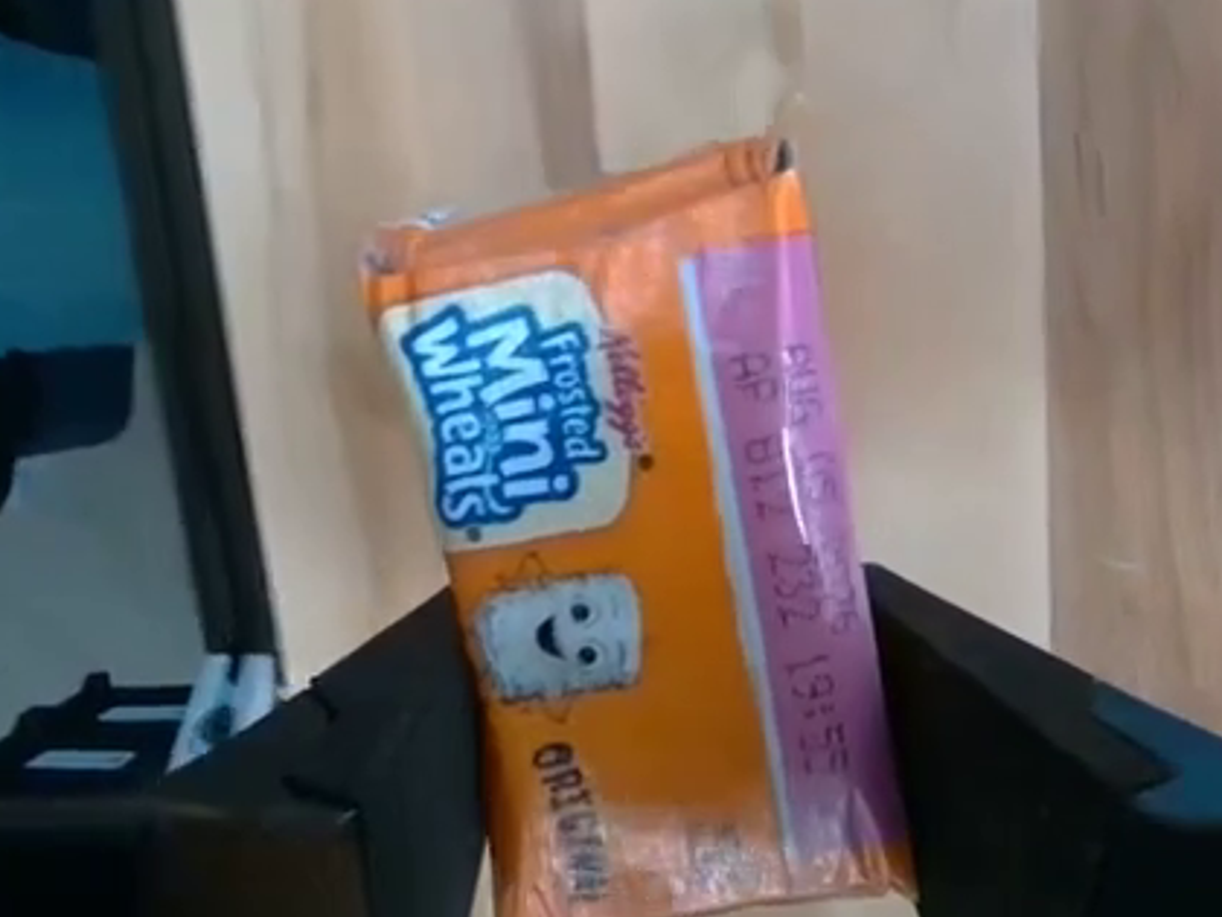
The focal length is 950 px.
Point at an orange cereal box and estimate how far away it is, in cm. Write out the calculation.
Position in the image: (600, 333)
Edges: (574, 196), (722, 909)
Apparent size = √((722 - 574)² + (909 - 196)²) = 728 px
Physical size ≈ 6.7 cm
Depth = focal length · physical size / apparent size = 950 · 6.7 / 728 = 8.7 cm
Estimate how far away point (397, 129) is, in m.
0.210
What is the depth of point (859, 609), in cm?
8.6
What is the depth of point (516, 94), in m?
0.203
